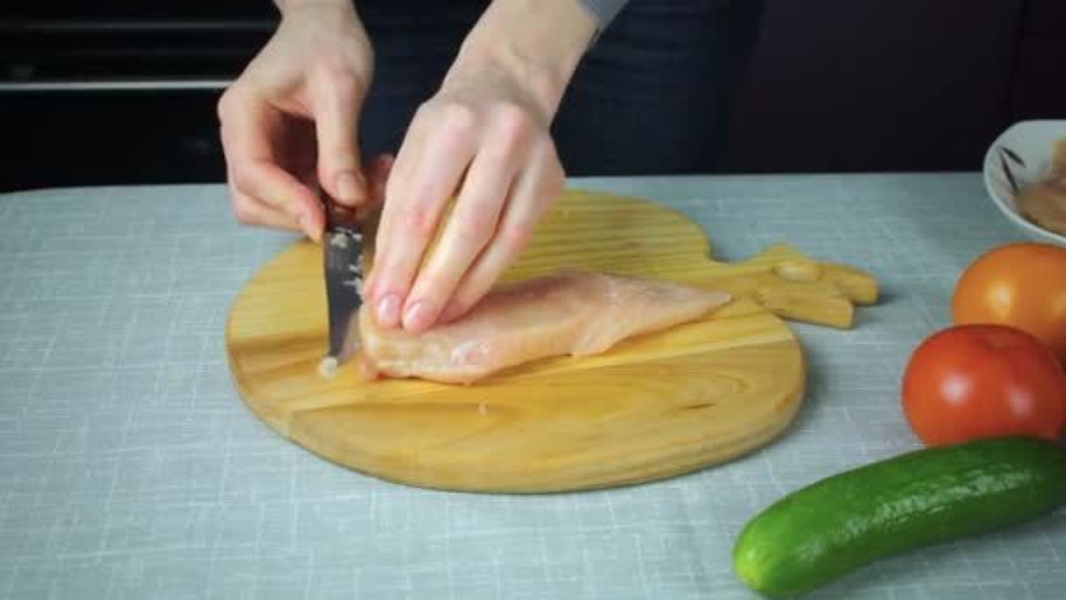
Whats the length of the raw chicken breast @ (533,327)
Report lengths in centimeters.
~18.5 cm
